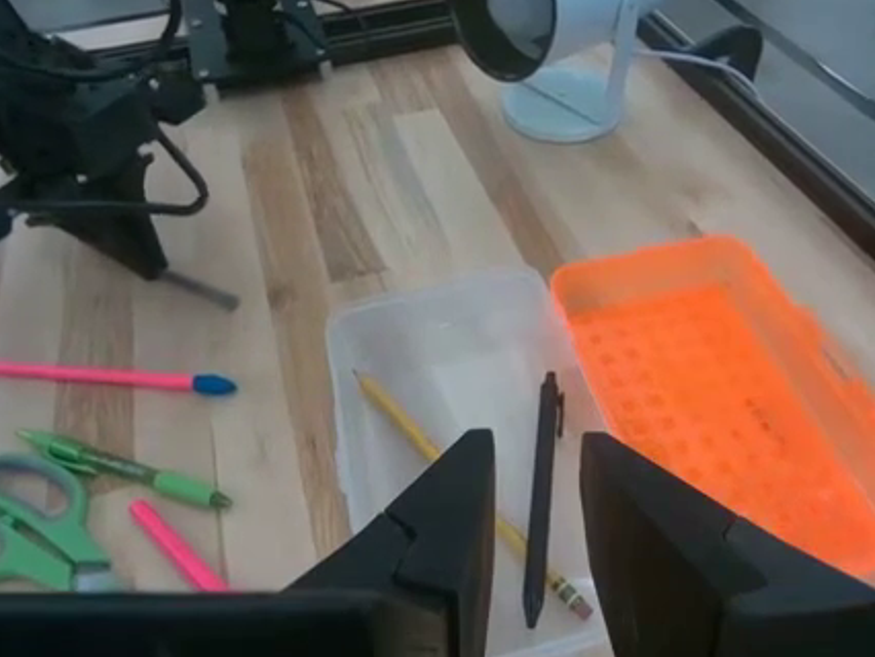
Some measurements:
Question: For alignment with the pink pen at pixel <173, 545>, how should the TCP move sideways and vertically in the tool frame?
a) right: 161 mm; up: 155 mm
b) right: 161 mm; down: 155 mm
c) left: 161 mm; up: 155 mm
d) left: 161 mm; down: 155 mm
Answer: d

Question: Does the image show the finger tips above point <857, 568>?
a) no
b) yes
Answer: b

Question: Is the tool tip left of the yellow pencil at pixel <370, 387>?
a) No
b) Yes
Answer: a

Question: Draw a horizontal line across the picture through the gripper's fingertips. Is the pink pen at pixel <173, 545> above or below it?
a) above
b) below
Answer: b

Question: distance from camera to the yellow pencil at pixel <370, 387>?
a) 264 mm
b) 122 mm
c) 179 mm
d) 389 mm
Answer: d

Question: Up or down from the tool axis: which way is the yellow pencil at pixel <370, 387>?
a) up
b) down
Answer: b

